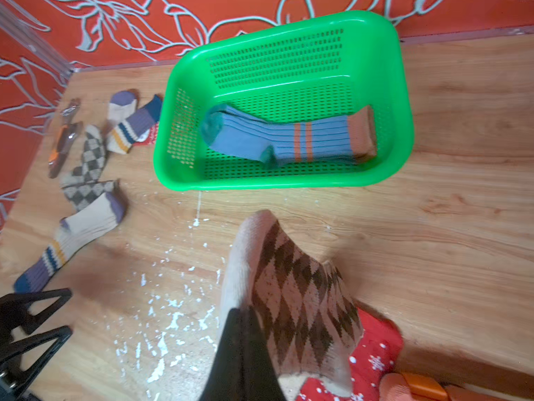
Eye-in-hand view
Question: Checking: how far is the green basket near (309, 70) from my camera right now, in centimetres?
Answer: The green basket near (309, 70) sits about 44.7cm away.

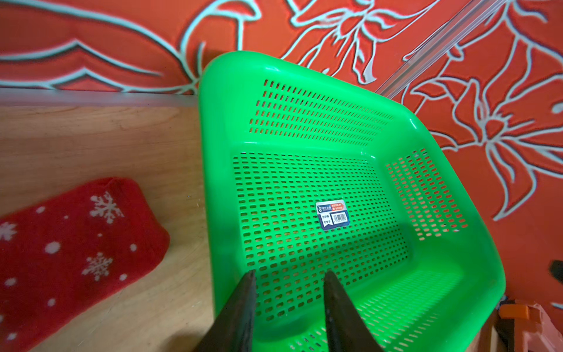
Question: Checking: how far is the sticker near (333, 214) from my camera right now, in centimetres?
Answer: The sticker near (333, 214) sits about 26.3cm away.

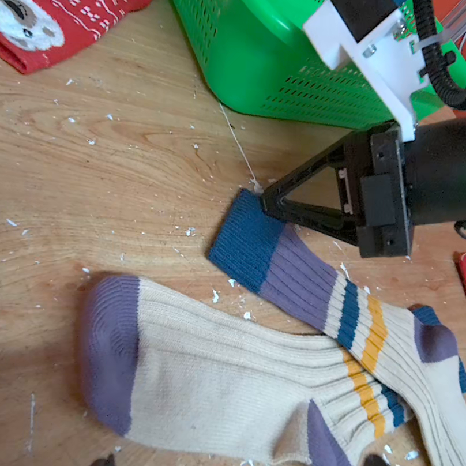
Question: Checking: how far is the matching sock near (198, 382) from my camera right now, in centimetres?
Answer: The matching sock near (198, 382) sits about 19.9cm away.

